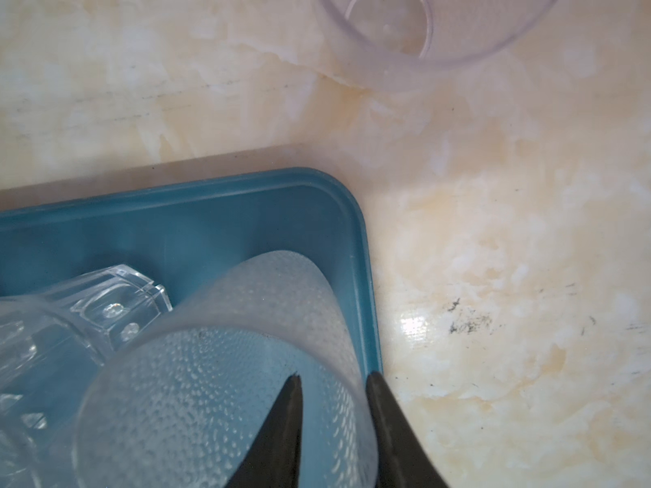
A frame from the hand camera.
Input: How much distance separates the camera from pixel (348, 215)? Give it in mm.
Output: 156
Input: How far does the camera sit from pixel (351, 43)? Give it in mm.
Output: 137
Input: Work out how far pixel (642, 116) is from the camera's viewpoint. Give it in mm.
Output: 141
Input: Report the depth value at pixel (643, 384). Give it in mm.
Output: 182
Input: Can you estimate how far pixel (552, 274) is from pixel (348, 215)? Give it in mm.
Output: 131
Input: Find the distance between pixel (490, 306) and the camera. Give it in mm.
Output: 171
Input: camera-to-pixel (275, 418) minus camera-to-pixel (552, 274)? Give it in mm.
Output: -88
